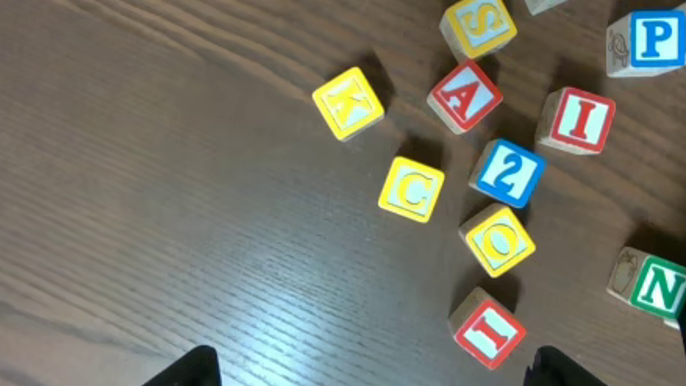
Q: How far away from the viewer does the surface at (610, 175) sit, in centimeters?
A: 29.6 centimeters from the camera.
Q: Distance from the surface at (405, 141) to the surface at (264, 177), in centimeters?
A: My estimate is 8.8 centimeters.
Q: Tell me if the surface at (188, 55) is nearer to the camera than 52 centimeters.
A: yes
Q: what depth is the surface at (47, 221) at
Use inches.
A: It's 12.9 inches away.
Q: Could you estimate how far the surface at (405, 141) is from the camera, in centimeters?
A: Estimated at 30.5 centimeters.
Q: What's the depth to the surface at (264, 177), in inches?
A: Its depth is about 12.3 inches.
